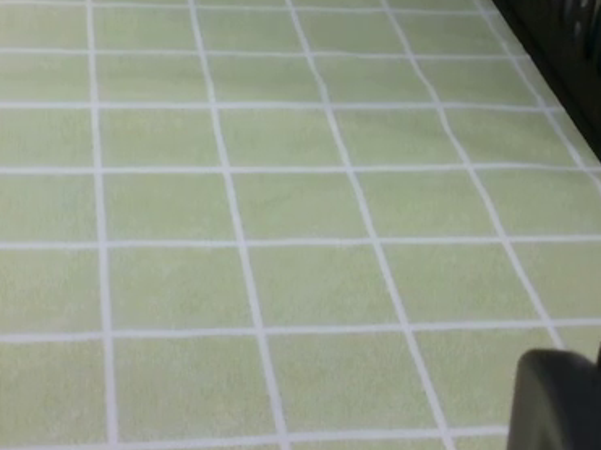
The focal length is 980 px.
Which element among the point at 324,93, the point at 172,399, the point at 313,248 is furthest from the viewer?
the point at 324,93

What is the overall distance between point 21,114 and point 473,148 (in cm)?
18.6

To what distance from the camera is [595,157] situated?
0.422 m

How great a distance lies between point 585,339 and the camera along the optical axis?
346mm

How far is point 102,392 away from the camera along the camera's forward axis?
29.9 centimetres

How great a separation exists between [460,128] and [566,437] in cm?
33.7

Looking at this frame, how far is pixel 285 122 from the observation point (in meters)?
0.409

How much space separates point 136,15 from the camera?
0.453 metres

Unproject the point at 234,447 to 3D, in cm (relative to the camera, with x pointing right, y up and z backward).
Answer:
(-2.0, -6.5, -29.2)

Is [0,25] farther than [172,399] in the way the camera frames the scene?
Yes

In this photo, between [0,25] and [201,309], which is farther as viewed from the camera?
[0,25]

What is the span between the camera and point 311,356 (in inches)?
12.65

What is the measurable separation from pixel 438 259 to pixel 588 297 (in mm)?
53

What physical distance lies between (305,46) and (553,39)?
0.113m

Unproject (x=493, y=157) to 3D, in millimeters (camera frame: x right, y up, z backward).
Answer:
(79, 28, -412)

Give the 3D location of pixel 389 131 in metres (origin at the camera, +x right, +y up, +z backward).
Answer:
(0.037, 0.039, -0.415)

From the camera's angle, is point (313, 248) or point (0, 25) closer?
point (313, 248)

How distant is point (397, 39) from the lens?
47.0cm

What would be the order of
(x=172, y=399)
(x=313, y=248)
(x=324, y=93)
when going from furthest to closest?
(x=324, y=93)
(x=313, y=248)
(x=172, y=399)

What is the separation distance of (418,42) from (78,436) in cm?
26.5

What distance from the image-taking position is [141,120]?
396 mm

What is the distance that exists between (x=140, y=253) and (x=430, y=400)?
0.109m

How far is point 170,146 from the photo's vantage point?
0.387 m
